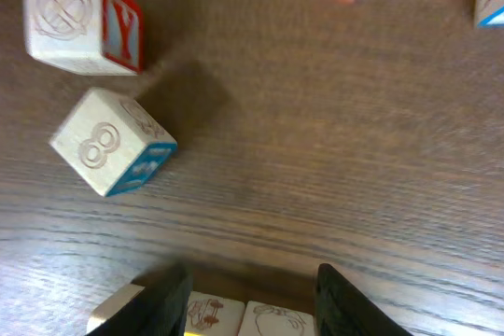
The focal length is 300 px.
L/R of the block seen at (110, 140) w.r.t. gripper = left
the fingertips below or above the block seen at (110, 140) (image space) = below
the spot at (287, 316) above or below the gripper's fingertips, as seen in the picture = below
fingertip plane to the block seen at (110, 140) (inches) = 1.4
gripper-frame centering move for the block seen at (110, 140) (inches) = left 2.1 and up 1.3
